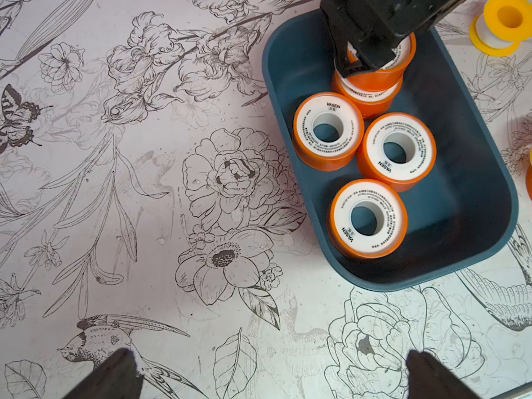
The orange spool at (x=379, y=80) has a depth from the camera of 28.6 centimeters.
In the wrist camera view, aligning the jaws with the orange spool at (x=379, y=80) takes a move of 10.0 centimeters right and 5.0 centimeters up.
